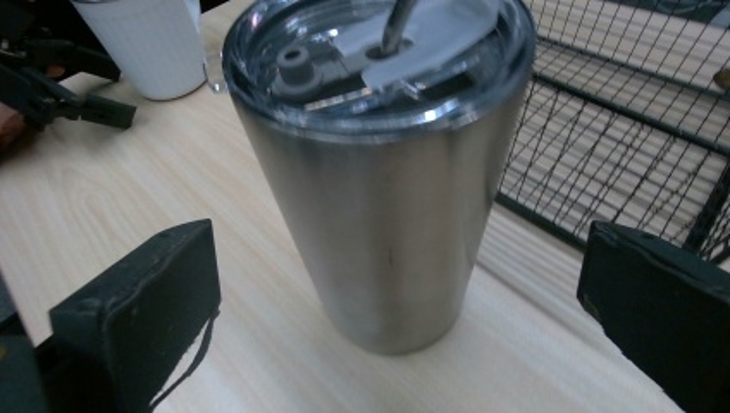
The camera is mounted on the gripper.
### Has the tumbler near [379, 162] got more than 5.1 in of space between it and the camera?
no

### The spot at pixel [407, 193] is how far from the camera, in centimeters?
The spot at pixel [407, 193] is at a depth of 10.6 cm.

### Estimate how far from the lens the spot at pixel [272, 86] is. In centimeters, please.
The distance between the lens and the spot at pixel [272, 86] is 11.3 cm.

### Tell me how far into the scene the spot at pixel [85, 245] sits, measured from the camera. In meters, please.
The range from the camera to the spot at pixel [85, 245] is 0.273 m.

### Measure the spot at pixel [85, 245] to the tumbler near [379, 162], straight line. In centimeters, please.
A straight line from the spot at pixel [85, 245] to the tumbler near [379, 162] would be 27.6 cm long.

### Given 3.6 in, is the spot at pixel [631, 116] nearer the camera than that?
no

